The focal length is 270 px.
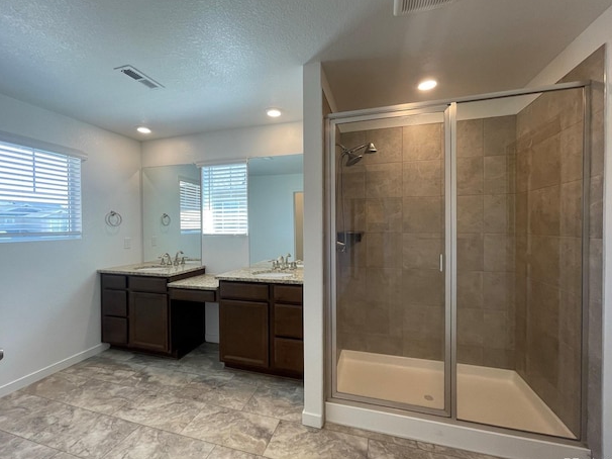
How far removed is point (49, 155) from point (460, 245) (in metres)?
3.90

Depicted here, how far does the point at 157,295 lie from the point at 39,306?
3.13 ft

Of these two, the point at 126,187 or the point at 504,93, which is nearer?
the point at 504,93

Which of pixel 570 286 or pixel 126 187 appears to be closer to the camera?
pixel 570 286

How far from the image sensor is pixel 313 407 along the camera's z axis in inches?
73.6

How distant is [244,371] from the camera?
256 centimetres

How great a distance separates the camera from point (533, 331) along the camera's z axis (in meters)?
2.12

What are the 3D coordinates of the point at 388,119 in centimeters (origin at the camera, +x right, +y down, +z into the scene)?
(62, -83, 202)

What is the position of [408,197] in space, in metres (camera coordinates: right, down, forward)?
(0.95, -0.30, 2.49)

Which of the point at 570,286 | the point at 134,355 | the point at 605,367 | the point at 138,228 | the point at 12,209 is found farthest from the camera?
the point at 138,228

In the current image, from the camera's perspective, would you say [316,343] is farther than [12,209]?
No

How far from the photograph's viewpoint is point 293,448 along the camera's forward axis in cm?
168

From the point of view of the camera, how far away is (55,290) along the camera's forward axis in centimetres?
256

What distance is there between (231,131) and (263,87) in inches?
41.8

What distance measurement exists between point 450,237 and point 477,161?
3.14ft

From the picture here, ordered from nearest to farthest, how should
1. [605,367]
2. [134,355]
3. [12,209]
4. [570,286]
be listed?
[605,367] → [570,286] → [12,209] → [134,355]

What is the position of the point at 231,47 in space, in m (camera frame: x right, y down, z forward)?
(-0.47, -1.15, 1.69)

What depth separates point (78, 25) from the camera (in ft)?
4.93

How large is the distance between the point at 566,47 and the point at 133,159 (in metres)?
4.18

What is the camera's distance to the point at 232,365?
8.38 feet

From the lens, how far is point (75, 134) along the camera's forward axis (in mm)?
2726

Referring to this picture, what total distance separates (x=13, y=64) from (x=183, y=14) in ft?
4.47

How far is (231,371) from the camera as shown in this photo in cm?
257
